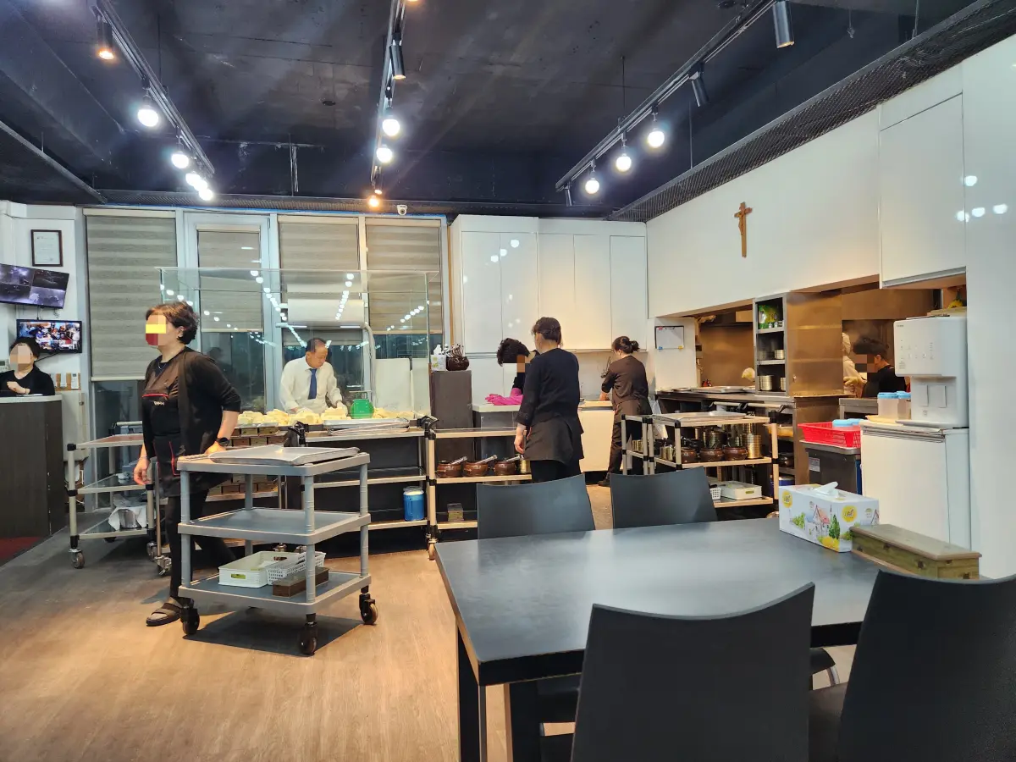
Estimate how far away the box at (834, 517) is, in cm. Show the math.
Edge pixels: (780, 487), (876, 523)
Actual span ≈ 27.5 cm
Span in the image = sqrt((876 - 780)^2 + (523 - 487)^2) = 103 px
Focal length ≈ 670 px
Depth = focal length * actual span / span in the image = 670 * 27.5 / 103 = 178.9 cm
